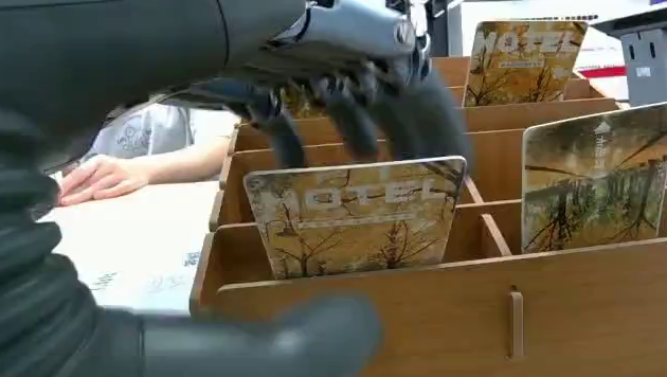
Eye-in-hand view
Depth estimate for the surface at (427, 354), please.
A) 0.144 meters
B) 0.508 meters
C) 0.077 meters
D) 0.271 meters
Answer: A
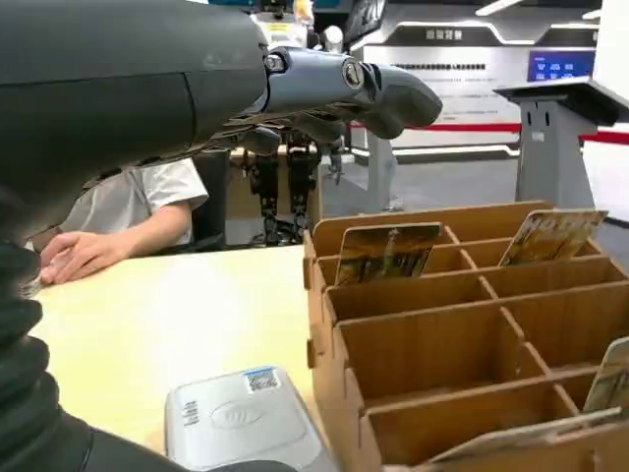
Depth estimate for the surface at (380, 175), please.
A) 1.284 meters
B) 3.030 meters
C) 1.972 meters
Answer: B
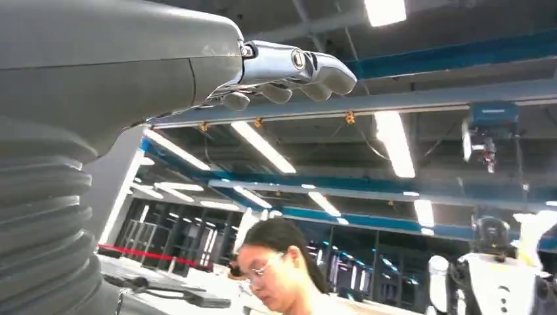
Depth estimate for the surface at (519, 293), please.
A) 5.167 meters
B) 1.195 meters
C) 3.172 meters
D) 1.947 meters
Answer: B
